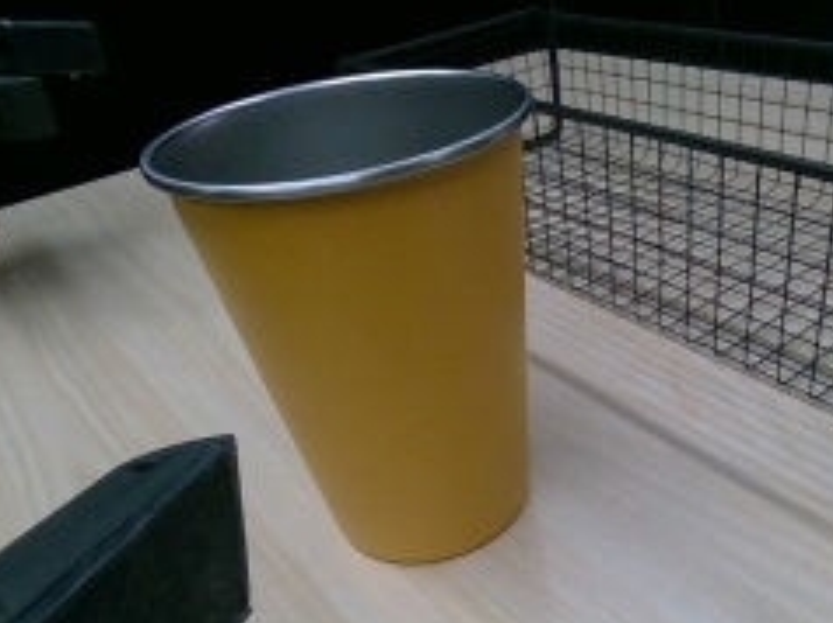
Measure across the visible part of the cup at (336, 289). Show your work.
Physical span ~ 12.0 cm
Edges: (336, 78), (336, 523)
Span in pixels = 523 - 78 = 445 px
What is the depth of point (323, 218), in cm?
14.0
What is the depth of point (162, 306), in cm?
36.0
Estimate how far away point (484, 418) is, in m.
0.188
